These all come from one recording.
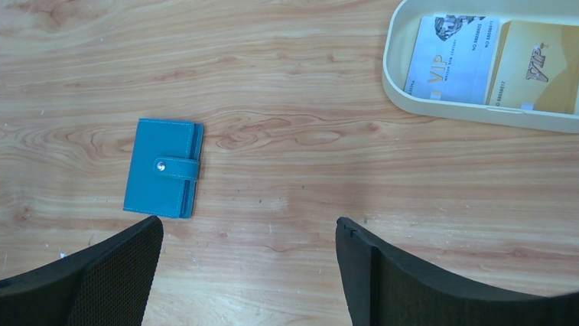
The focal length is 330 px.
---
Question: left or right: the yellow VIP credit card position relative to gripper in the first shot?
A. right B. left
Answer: A

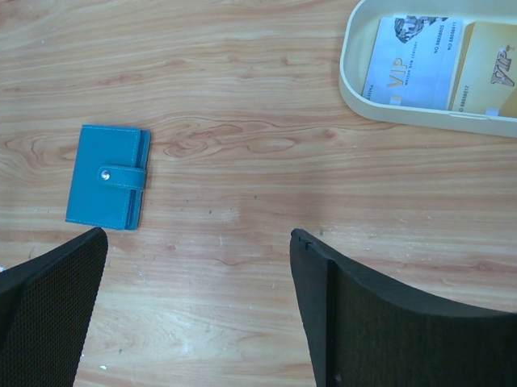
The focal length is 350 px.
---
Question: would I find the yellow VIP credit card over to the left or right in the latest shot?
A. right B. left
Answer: A

